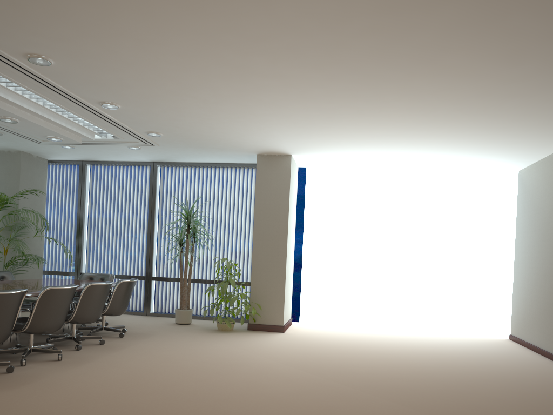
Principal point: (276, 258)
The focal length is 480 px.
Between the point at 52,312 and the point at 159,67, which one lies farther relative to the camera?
the point at 52,312

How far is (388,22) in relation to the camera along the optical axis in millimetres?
3478

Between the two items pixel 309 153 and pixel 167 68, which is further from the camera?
pixel 309 153

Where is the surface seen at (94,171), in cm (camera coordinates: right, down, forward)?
(-371, -177, 971)

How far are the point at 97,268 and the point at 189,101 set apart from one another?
17.5 ft

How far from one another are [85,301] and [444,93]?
481cm

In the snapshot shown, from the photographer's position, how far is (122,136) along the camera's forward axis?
7426mm

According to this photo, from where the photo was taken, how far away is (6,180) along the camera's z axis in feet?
29.3

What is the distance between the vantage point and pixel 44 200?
9.62 meters

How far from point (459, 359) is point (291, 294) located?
3.43 meters

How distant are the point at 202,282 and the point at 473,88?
608cm

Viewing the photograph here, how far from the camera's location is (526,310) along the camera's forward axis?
7919 mm

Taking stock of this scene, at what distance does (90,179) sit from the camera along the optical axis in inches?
383

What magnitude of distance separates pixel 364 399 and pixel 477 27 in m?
3.23

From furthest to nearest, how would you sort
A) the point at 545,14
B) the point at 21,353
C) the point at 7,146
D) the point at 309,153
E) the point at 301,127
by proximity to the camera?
the point at 7,146
the point at 309,153
the point at 301,127
the point at 21,353
the point at 545,14

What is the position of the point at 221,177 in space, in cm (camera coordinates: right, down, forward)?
(-108, -157, 930)

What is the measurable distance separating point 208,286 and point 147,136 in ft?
10.6

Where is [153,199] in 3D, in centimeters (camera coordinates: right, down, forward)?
(-243, -116, 939)

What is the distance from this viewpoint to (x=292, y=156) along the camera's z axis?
825 centimetres

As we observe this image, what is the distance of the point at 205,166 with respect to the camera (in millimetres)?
9237

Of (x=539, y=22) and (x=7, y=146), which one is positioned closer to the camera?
(x=539, y=22)

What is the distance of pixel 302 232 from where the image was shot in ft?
116

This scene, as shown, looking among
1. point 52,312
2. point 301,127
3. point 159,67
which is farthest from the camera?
point 301,127
